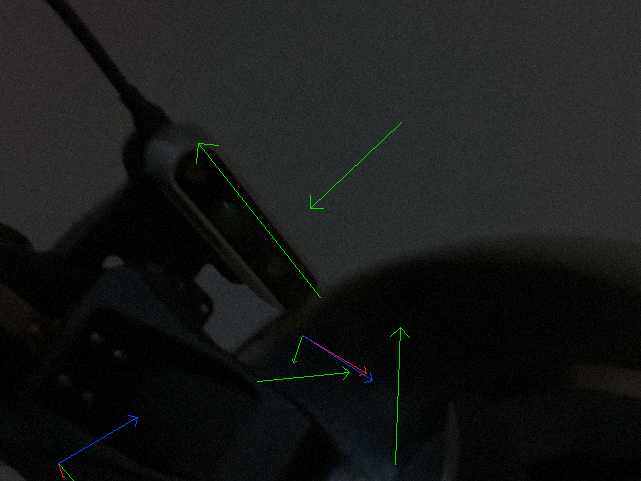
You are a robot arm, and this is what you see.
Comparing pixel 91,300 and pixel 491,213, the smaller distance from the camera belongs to pixel 91,300.
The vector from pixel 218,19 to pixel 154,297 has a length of 741 mm.
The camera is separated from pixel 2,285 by 161 mm.
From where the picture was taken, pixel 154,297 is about 155 mm away.
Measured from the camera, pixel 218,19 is 838 mm away.
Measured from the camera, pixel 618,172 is 502 mm away.
